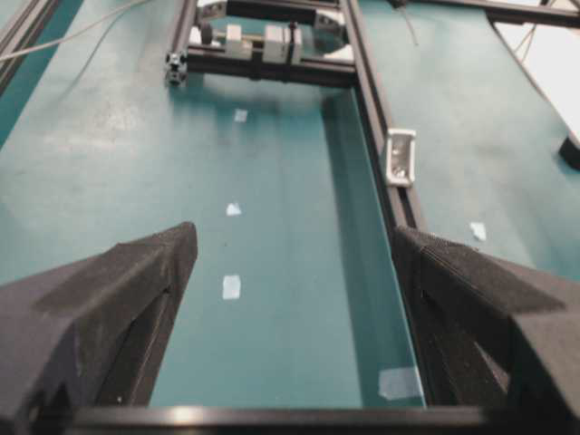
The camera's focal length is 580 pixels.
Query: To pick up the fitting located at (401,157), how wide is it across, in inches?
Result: 0.8 inches, roughly.
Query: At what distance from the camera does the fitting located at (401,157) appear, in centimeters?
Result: I'd estimate 39.9 centimeters.
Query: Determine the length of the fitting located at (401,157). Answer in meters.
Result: Maybe 0.039 meters.
